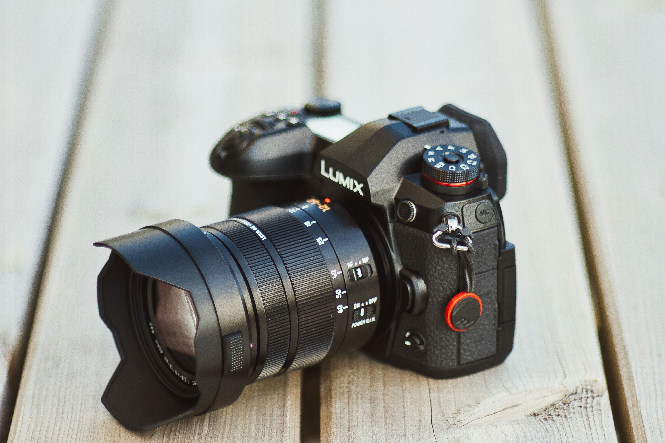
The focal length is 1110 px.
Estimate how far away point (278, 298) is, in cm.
43.3
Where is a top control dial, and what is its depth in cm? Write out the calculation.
Position in the image: (450, 165)
Opposite edges: (422, 161), (478, 169)
Apparent size = √((478 − 422)² + (169 − 161)²) = 57 px
Physical size ≈ 2.3 cm
Distance from the camera = focal length × physical size ÷ apparent size = 1110 × 2.3 ÷ 57 = 44.8 cm
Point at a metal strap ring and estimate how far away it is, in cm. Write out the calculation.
Position in the image: (445, 244)
Opposite edges: (431, 237), (467, 250)
Apparent size = √((467 − 431)² + (250 − 237)²) = 38 px
Physical size ≈ 1.5 cm
Distance from the camera = focal length × physical size ÷ apparent size = 1110 × 1.5 ÷ 38 = 43.8 cm
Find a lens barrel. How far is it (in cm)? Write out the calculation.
Position in the image: (234, 302)
Opposite edges: (118, 350), (370, 252)
Apparent size = √((370 − 118)² + (350 − 252)²) = 270 px
Physical size ≈ 10.8 cm
Distance from the camera = focal length × physical size ÷ apparent size = 1110 × 10.8 ÷ 270 = 44.4 cm
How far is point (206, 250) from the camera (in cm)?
42.3
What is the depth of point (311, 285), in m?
0.440
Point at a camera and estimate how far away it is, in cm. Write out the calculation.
Position in the image: (317, 261)
Opposite edges: (114, 337), (503, 191)
Apparent size = √((503 − 114)² + (337 − 191)²) = 415 px
Physical size ≈ 17.1 cm
Distance from the camera = focal length × physical size ÷ apparent size = 1110 × 17.1 ÷ 415 = 45.7 cm
